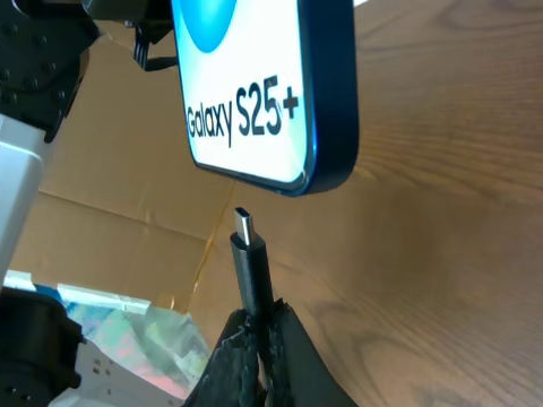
How far is the surface at [385, 46] away from the surface at [511, 196]? [metres] Return JSON.

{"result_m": 0.367}

Guess how far the surface at [385, 46] is from the lens. [metres] Return JSON.

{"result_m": 0.632}

Can you tell how far the surface at [88, 83] is from the camera? [metres] Return JSON.

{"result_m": 0.831}

Please estimate how far the surface at [477, 25] lies from the surface at [171, 195]. [metres] Return JSON.

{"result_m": 0.746}

which one is more distant the surface at [391, 115] or the surface at [473, 275]
Return JSON.

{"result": "surface at [391, 115]"}

